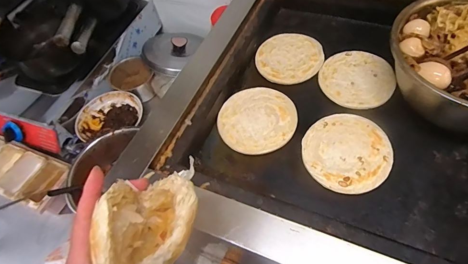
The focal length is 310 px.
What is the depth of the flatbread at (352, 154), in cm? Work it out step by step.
Edges: (301, 154), (393, 154)
Physical size ≈ 14.6 cm
Size in pixels = 393 − 301 = 92 px
Distance = focal length × physical size ÷ size in pixels = 310 × 14.6 ÷ 92 = 49.2 cm
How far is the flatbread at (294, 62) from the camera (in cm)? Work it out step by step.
Edges: (254, 58), (324, 58)
Physical size ≈ 14.1 cm
Size in pixels = 324 − 254 = 70 px
Distance = focal length × physical size ÷ size in pixels = 310 × 14.1 ÷ 70 = 62.4 cm
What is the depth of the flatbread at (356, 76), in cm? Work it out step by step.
Edges: (317, 80), (395, 80)
Physical size ≈ 14.4 cm
Size in pixels = 395 − 317 = 78 px
Distance = focal length × physical size ÷ size in pixels = 310 × 14.4 ÷ 78 = 57.2 cm
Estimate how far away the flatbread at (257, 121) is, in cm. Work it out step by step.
Edges: (216, 121), (297, 121)
Physical size ≈ 14.2 cm
Size in pixels = 297 − 216 = 81 px
Distance = focal length × physical size ÷ size in pixels = 310 × 14.2 ÷ 81 = 54.3 cm
